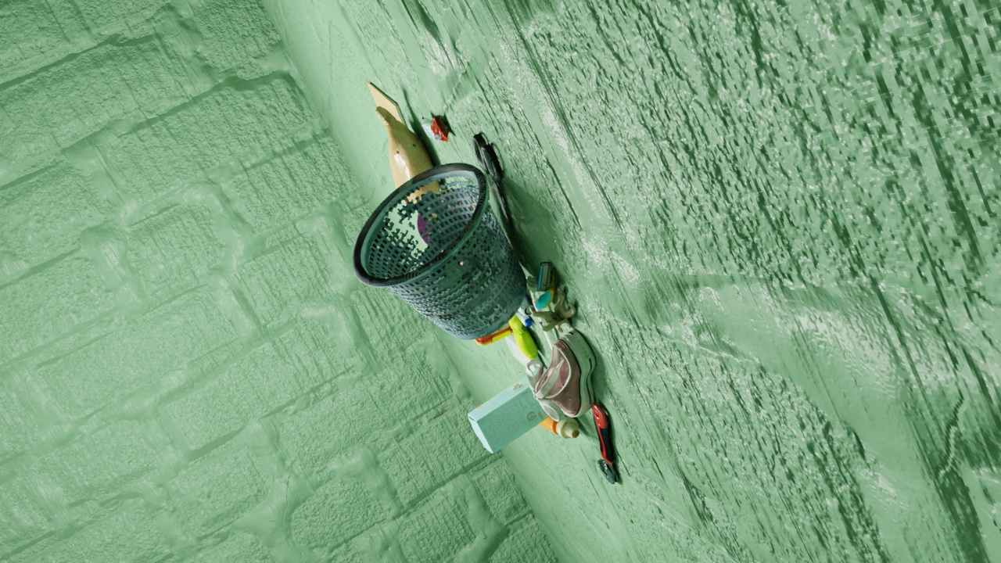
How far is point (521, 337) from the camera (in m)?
1.295
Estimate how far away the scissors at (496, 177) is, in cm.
100.6
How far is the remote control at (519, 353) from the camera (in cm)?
141.8
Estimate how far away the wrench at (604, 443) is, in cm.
119.2
